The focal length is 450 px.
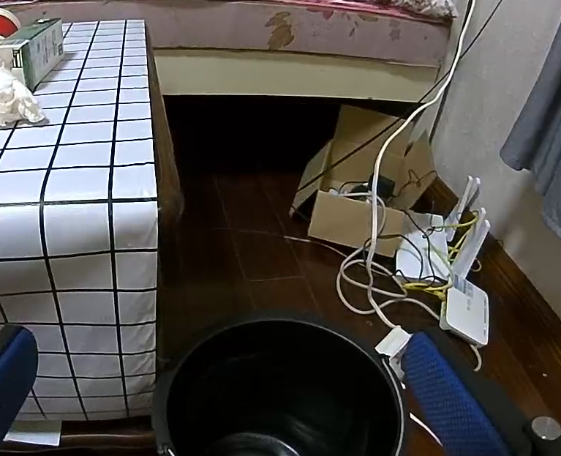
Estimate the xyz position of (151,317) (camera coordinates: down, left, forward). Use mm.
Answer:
(71, 99, 337)

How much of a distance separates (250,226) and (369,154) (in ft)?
1.20

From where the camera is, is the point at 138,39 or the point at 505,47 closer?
the point at 138,39

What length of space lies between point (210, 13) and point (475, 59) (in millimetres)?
629

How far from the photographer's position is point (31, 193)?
260 millimetres

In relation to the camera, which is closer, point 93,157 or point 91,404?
point 93,157

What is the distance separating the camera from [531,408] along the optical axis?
2.252ft

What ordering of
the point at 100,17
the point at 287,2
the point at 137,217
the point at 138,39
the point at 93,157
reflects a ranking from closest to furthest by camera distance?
the point at 137,217, the point at 93,157, the point at 138,39, the point at 100,17, the point at 287,2

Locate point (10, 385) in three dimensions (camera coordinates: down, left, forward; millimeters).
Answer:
(36, 58, 83)

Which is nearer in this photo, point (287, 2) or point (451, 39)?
point (287, 2)

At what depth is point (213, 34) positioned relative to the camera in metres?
0.79

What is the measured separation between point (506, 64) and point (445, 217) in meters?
0.41

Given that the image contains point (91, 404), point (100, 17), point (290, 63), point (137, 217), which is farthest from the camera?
point (290, 63)

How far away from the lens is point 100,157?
0.30 m

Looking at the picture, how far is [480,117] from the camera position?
966 mm

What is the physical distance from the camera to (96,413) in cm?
42.0

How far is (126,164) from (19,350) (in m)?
0.23

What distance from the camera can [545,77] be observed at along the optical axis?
1.951 ft

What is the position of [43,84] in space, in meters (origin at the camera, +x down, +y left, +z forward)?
(-0.150, 0.247, 0.409)

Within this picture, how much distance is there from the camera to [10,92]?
1.034 feet

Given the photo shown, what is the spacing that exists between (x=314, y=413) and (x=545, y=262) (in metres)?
0.60

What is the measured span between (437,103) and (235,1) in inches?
23.01

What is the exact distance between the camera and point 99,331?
331mm
